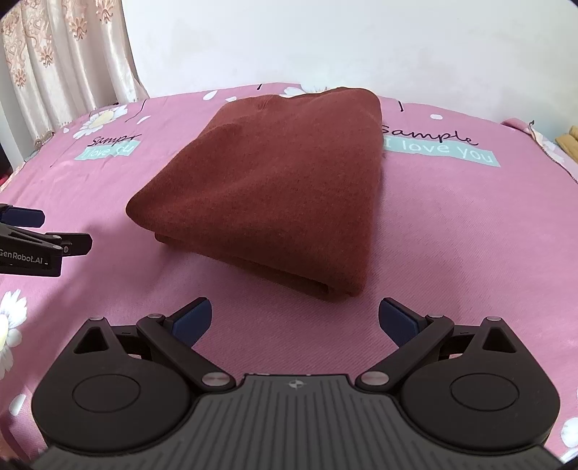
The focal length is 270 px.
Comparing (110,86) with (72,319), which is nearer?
(72,319)

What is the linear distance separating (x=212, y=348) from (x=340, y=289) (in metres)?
0.093

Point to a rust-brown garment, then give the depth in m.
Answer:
(275, 181), 0.188 m

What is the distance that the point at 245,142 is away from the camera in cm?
23.2

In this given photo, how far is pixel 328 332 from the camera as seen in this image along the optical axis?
0.167m

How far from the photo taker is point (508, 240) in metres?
0.203

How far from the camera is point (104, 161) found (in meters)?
0.394

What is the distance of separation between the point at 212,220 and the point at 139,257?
11.3cm

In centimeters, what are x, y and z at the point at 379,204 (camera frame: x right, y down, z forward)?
(8.0, -3.2, 24.9)

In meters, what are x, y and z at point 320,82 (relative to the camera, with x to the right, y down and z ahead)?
(0.053, -0.326, 0.498)

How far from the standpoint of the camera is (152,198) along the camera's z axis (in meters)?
0.187

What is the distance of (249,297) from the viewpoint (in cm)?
19.0

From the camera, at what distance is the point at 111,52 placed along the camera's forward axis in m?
0.489

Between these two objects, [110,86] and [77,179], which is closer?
[77,179]

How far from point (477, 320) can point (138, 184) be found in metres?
0.409

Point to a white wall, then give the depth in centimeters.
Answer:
(325, 43), 43.5 centimeters

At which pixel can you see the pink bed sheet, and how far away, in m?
(452, 224), 0.223 m

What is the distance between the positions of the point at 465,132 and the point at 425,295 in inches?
13.22

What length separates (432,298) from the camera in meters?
0.175

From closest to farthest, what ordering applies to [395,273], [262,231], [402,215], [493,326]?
[493,326] → [262,231] → [395,273] → [402,215]
